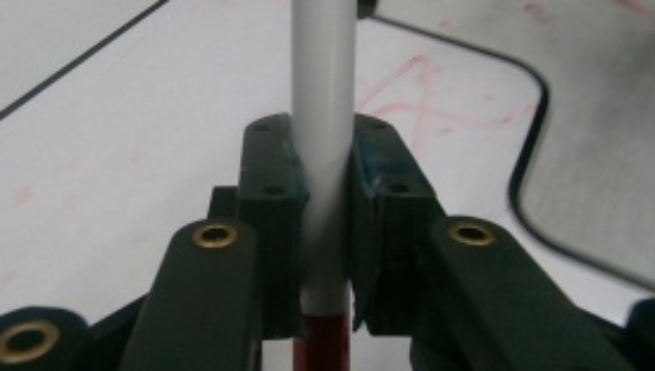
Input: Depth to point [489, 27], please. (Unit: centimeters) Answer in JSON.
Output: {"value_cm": 23.1}
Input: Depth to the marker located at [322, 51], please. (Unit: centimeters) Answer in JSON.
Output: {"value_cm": 7.5}
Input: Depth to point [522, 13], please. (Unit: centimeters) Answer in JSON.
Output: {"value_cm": 24.1}
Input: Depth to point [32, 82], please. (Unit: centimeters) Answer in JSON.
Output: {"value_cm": 18.5}
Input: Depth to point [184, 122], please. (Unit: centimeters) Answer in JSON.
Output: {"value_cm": 17.1}
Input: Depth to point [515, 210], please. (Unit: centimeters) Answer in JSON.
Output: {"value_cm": 15.6}
